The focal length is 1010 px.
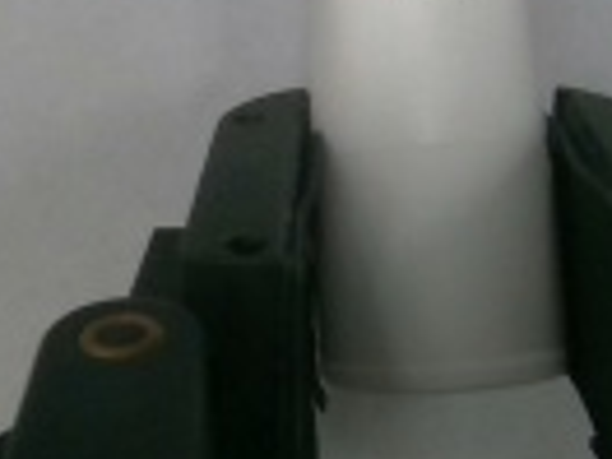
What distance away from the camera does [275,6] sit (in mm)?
111

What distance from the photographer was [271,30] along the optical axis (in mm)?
111

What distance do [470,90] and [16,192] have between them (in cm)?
5.5

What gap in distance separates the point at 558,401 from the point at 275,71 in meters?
0.05

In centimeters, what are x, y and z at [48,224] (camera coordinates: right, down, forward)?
(-2.8, -0.1, 11.1)

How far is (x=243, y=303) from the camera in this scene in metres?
0.07

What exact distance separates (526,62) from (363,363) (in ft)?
0.09

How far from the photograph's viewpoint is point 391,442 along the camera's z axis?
111 millimetres

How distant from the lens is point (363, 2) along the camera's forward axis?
0.08 m

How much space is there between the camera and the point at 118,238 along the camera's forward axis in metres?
0.11

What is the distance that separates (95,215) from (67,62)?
17 millimetres

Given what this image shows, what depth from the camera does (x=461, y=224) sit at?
3.14 inches

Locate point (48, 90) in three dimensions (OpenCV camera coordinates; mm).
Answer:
(-28, -15, 110)

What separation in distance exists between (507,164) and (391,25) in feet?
0.05

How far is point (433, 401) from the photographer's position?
111mm

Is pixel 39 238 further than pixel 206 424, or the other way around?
pixel 39 238

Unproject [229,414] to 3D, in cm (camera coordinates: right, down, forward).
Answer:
(-0.5, 1.2, 7.1)

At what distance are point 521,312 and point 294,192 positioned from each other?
0.02m

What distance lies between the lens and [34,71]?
11.0 centimetres
